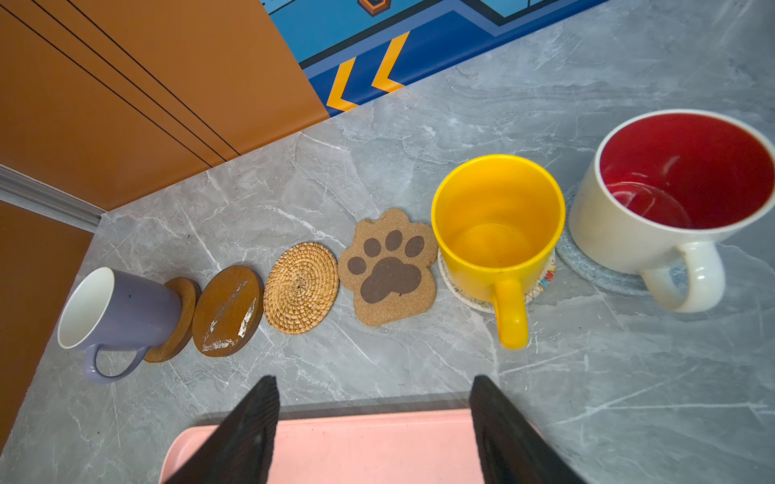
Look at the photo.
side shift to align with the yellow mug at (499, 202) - Right 0.104 meters
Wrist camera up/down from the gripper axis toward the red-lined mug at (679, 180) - Up
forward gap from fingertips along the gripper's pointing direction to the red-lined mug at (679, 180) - 0.135 meters
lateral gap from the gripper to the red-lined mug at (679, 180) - Right 0.228 meters
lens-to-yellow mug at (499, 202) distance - 0.228 meters
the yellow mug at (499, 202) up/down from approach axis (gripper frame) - Up 0.007 meters
